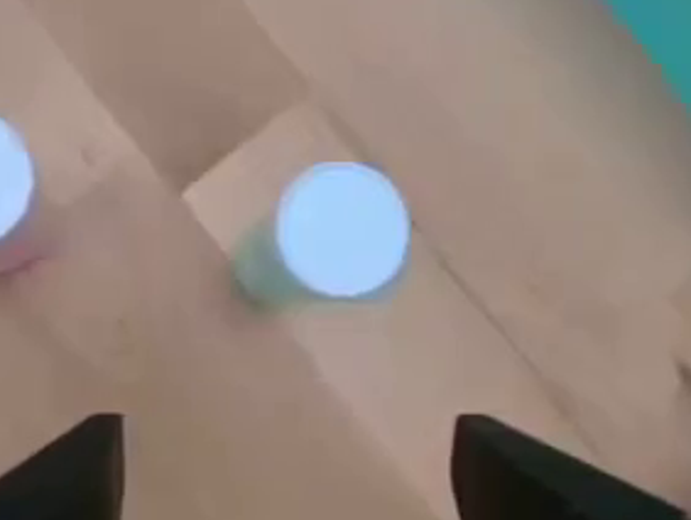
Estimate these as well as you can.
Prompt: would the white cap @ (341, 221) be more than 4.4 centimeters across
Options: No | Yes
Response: No

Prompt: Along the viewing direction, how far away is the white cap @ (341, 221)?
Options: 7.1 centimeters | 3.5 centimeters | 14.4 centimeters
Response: 14.4 centimeters

